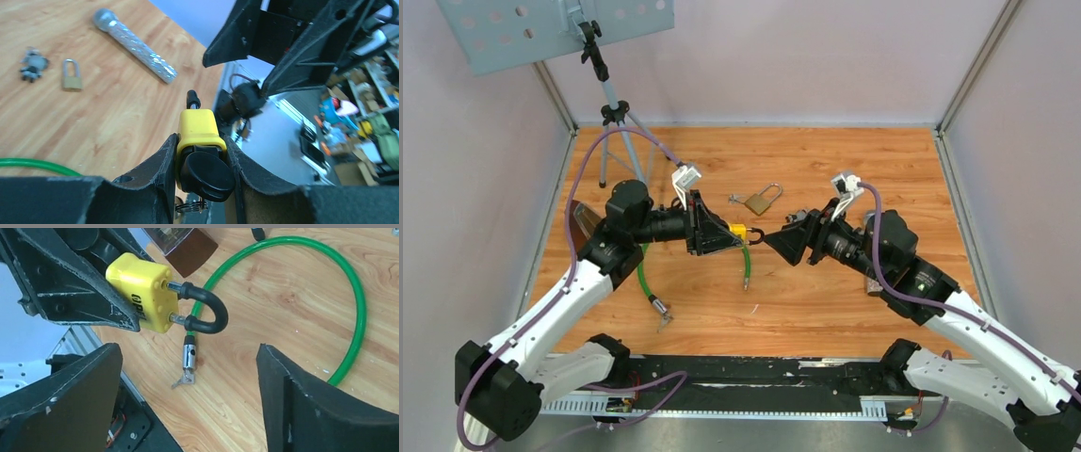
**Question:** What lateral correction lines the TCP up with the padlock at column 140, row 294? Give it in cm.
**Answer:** left by 2.9 cm

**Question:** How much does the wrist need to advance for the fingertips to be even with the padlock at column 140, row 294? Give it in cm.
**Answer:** about 5.2 cm

